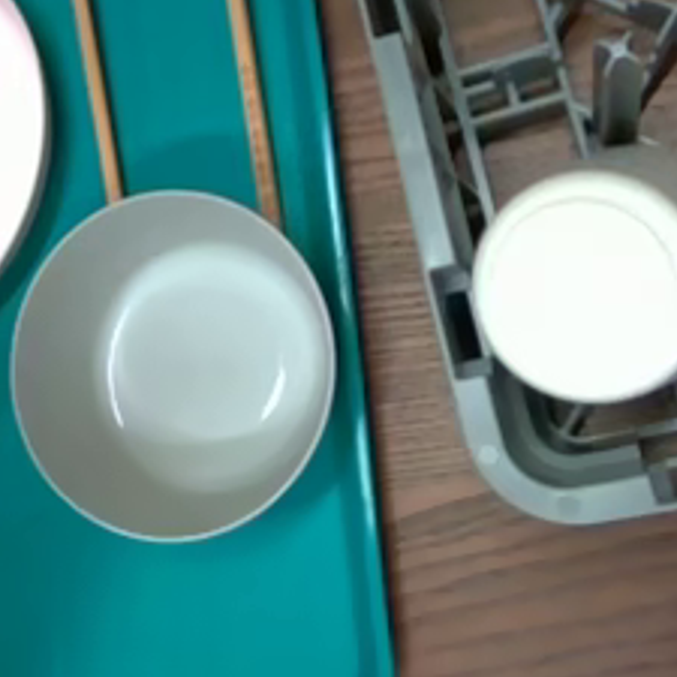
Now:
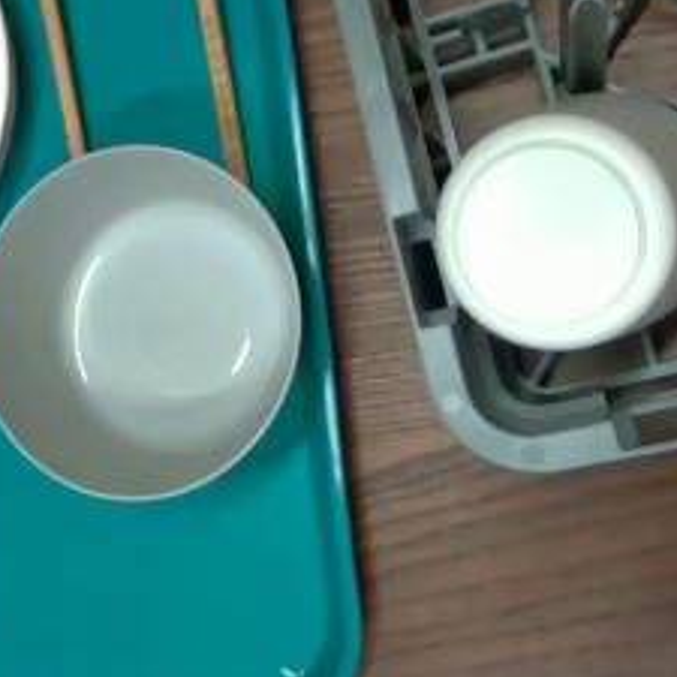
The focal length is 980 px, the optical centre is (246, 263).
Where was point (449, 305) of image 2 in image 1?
[484, 355]
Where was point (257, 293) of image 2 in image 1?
[290, 337]
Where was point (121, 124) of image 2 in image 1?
[157, 167]
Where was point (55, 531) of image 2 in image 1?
[87, 571]
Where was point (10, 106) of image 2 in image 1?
[46, 148]
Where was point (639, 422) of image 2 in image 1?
[674, 475]
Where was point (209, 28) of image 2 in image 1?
[245, 77]
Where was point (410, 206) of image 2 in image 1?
[447, 258]
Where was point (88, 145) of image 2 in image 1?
[125, 189]
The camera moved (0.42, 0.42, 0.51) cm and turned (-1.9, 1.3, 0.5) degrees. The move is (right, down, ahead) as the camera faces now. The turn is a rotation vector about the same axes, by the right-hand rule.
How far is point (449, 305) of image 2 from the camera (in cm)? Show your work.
Match in image 1: (484, 355)
Lens distortion: small
Corrected for the turn = (484, 355) rotated by (1.9, -1.3, -0.5) degrees = (461, 320)
Shift in y = 320 - 305 = 15 px
Pixels from centre = 320 - 263 = 57 px
Depth = (focal length × move down - pixels from centre × move ahead) / shift = (980 × 0.42 - 57 × 0.51) / 15 = (411.6 - 29.07) / 15 = 382.53 / 15 = 25.5 cm
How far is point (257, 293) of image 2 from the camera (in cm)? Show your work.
Match in image 1: (290, 337)
Lens distortion: small
Corrected for the turn = (290, 337) rotated by (1.9, -1.3, -0.5) degrees = (268, 304)
Shift in x = 268 - 257 = 11 px
Pixels from centre = 268 - 246 = 22 px
Depth = (focal length × move right - pixels from centre × move ahead) / shift = (980 × 0.42 - 22 × 0.51) / 11 = (411.6 - 11.22) / 11 = 400.38 / 11 = 36.4 cm
